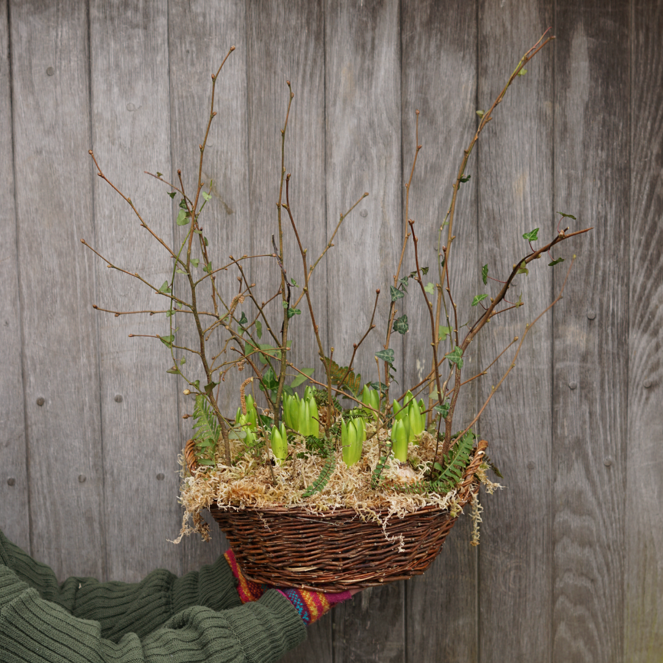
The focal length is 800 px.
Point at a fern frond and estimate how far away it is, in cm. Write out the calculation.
Position in the image: (447, 471)
Edge pixels: (419, 494), (474, 438)
Size in the image = √((474 − 419)² + (494 − 438)²) = 78 px
Real size ≈ 11.2 cm
Depth = focal length × real size / size in the image = 800 × 11.2 / 78 = 114.9 cm
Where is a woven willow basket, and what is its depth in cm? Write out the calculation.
Position in the image: (339, 541)
Edge pixels: (235, 554), (453, 525)
Size in the image = √((453 − 235)² + (554 − 525)²) = 220 px
Real size ≈ 30.4 cm
Depth = focal length × real size / size in the image = 800 × 30.4 / 220 = 110.5 cm
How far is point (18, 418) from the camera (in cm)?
140.3
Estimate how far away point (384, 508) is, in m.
1.086
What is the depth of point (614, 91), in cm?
136.8
